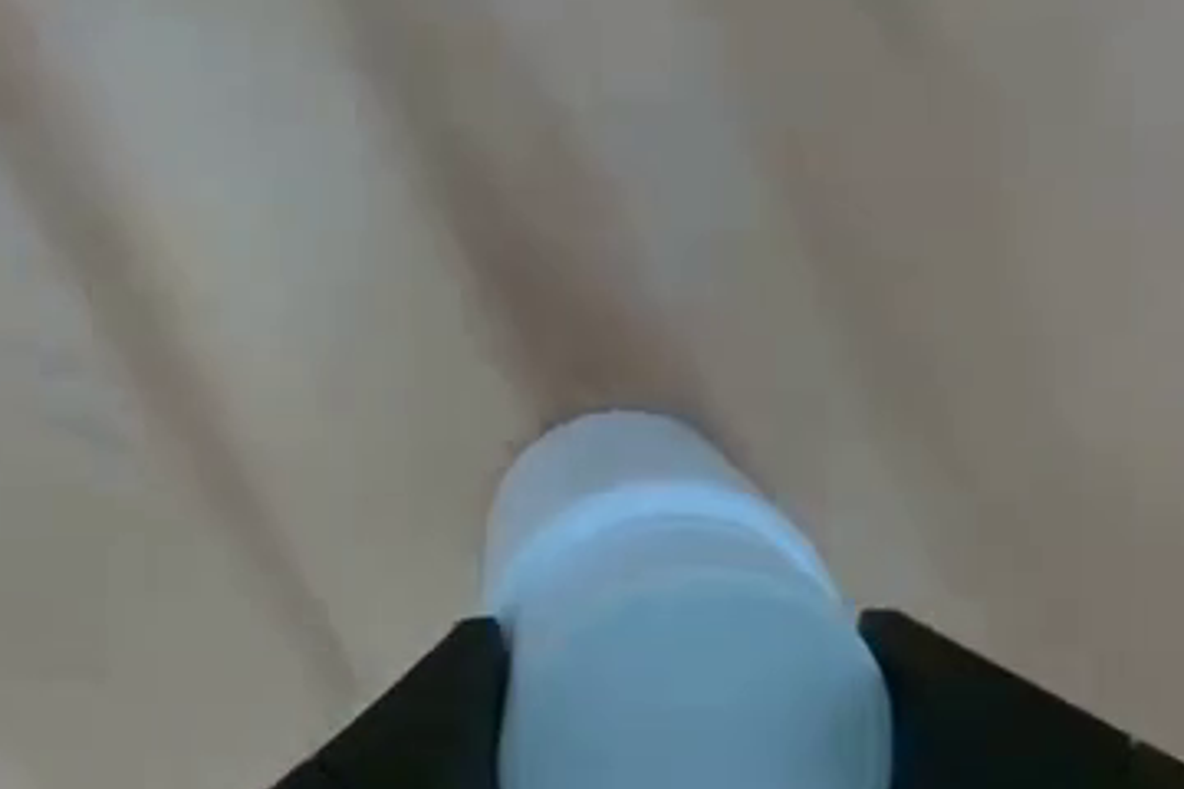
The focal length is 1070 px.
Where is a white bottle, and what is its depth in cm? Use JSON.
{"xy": [682, 669], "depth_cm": 8.9}
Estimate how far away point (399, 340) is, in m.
0.152
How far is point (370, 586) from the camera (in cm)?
15.8
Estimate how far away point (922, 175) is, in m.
0.154
